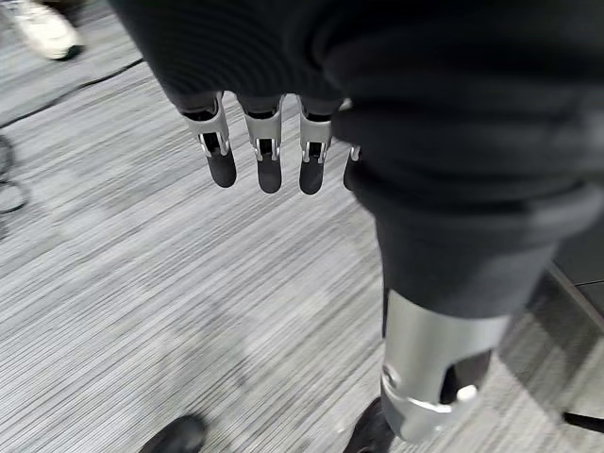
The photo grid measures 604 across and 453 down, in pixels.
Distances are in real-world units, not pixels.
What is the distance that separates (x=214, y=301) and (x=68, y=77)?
0.60 m

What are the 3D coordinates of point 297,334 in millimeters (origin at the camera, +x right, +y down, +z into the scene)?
(-21, 174, 571)

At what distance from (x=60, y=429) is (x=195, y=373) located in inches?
8.92

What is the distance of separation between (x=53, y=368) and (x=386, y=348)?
0.65 metres

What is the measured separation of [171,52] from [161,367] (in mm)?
579

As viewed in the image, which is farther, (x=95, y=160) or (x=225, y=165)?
(x=95, y=160)

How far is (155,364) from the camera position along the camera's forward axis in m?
0.53

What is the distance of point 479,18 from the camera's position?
0.123 feet

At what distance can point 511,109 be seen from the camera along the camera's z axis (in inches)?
1.65

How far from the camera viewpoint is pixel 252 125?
0.16m

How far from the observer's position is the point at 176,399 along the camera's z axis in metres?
0.52

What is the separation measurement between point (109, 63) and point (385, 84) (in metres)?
0.87

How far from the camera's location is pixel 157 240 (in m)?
0.58

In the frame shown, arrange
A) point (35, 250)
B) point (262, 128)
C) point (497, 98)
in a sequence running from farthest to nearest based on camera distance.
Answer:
point (35, 250) > point (262, 128) > point (497, 98)

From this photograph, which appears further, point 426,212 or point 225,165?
point 225,165

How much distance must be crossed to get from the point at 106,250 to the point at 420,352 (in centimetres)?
64.5

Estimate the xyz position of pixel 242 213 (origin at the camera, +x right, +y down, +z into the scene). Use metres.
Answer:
(-0.143, -0.068, 0.627)

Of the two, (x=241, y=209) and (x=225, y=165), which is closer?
(x=225, y=165)

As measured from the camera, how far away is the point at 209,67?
0.230ft

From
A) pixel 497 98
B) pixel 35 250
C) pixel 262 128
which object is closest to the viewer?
pixel 497 98

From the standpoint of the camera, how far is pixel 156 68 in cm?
7.5

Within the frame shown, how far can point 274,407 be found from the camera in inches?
20.90

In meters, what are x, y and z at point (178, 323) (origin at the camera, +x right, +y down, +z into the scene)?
(-0.243, 0.146, 0.550)
